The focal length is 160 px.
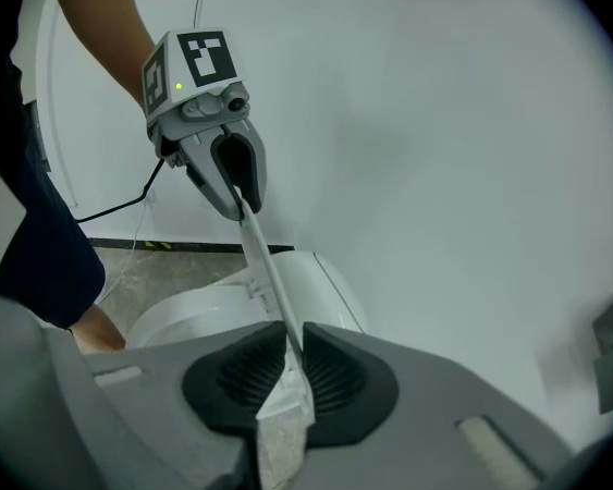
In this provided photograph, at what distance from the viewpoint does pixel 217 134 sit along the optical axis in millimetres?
130

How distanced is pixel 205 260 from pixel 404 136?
122.9cm

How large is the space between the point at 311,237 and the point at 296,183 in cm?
34.9

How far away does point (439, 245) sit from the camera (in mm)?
411

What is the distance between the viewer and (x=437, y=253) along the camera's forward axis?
0.416 m

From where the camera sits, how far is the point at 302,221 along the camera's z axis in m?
1.118

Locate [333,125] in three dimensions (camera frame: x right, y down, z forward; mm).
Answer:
(139, -572, 685)

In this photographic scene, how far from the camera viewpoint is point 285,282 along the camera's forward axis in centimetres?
49.0

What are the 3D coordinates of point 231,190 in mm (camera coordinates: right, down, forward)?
(-75, -55, 150)

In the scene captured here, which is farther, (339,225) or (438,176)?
(339,225)

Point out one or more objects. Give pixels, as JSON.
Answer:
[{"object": "lid", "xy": [268, 279]}]

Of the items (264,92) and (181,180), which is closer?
(264,92)

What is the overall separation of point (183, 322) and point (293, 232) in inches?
35.69

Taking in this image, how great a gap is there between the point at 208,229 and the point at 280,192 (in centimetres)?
50.0

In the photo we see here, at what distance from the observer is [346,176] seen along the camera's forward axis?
0.761 metres

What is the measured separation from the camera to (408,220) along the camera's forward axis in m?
0.498

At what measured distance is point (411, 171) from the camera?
1.581 ft

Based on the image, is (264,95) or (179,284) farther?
(179,284)
